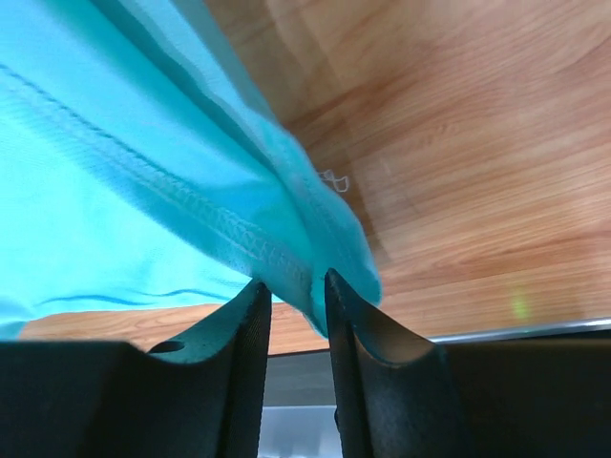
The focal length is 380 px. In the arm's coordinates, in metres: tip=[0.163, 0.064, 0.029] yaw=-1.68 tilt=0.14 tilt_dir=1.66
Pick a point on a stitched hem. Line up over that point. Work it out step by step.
Stitched hem: at (219, 229)
Where the gripper would land: (300, 278)
Gap right in the image ≈ -0.032 m
Gap up in the image ≈ 0.019 m
Image right, in the arm's axes = (cos(yaw), sin(yaw)) = (cos(-1.68), sin(-1.68)) = (-0.109, -0.994)
Image up, in the arm's axes = (-sin(yaw), cos(yaw)) = (0.994, -0.109)
Move = gap right · image right + gap up · image up = -0.032 · (-0.109, -0.994) + 0.019 · (0.994, -0.109) = (0.022, 0.030) m
Goal = tip + move = (0.163, 0.064) + (0.022, 0.030) = (0.185, 0.094) m
Distance to move = √(0.022² + 0.030²) = 0.037 m
Lined up to begin with (within 0.02 m)? 0.037 ≥ 0.02, so no
